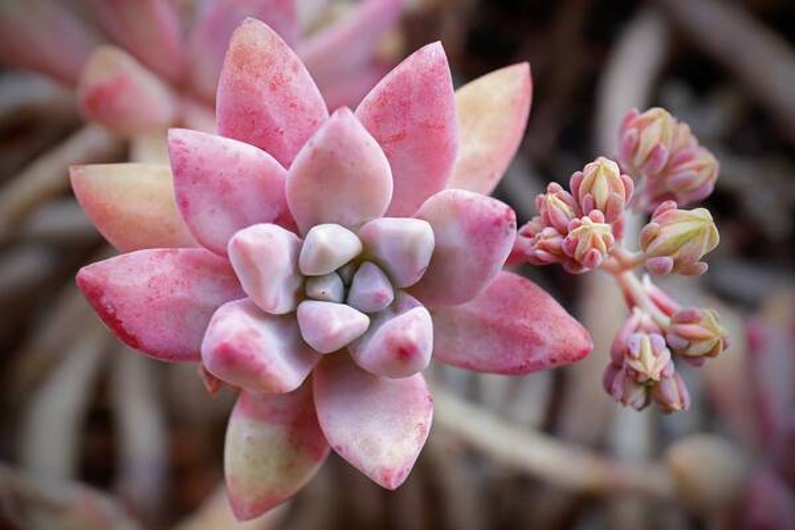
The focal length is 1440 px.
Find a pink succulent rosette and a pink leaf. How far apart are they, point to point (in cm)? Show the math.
Pink succulent rosette: at (326, 259), depth ≈ 20.6 cm
Pink leaf: at (415, 126), depth ≈ 21.1 cm
Offset in the image plane ≈ 2.3 cm
Depth offset = 21.1 - 20.6 = 0.5 cm
Total distance = √(offset in the image plane² + depth offset²) = √(2.3² + 0.5²) = 2.4 cm
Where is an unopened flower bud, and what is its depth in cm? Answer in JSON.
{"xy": [679, 240], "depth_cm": 20.3}
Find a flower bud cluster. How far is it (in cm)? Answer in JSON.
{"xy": [578, 219], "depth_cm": 20.2}
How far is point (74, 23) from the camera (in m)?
0.29
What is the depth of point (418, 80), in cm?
20.8
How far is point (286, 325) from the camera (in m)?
0.21
